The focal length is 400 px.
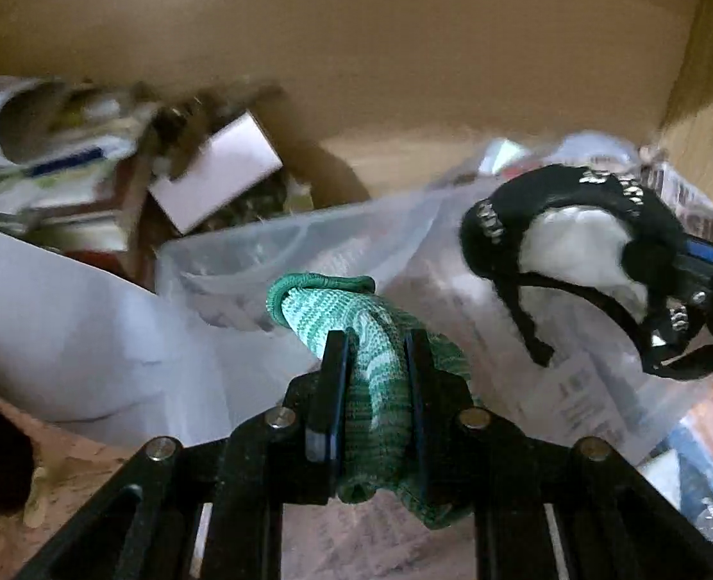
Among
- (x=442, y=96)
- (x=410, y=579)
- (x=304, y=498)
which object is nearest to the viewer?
(x=304, y=498)

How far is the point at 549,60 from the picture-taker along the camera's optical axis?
25.2 cm

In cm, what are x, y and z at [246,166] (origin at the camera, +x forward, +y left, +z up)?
(19.6, 5.9, 6.4)

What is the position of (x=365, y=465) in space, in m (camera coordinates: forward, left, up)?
(0.084, -0.002, -0.040)

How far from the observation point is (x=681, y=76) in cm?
26.8

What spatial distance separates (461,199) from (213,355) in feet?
0.520

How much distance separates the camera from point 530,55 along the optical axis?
24.7 centimetres

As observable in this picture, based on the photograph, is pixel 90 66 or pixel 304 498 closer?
pixel 304 498

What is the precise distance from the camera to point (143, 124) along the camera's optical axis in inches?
6.40

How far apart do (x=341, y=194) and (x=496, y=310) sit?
0.156m

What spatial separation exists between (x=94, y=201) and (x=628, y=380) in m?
0.300

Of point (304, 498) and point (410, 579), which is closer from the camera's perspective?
point (304, 498)

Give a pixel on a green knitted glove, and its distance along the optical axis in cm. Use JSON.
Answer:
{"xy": [373, 342], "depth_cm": 11.2}

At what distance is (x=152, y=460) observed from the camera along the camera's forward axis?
6.9cm

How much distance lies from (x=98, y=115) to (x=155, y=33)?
6.7cm

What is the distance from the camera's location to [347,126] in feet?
0.882

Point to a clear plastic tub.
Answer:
[226,253]

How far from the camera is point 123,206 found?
0.169m

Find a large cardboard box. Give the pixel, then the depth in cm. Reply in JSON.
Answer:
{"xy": [444, 41], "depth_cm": 23.0}

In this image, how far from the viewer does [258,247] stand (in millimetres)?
186
